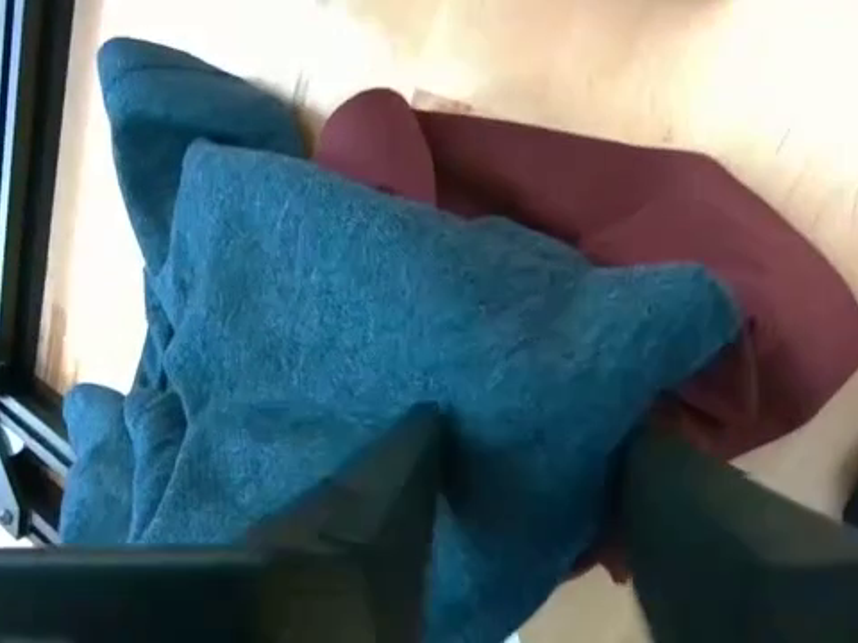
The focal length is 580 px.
How far should the end effector advance along its axis to be level with the teal fabric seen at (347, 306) (metres)?
=> approx. 0.023 m
Move the jaws to point at the teal fabric: how far each way (metres)?
=> left: 0.036 m / up: 0.016 m
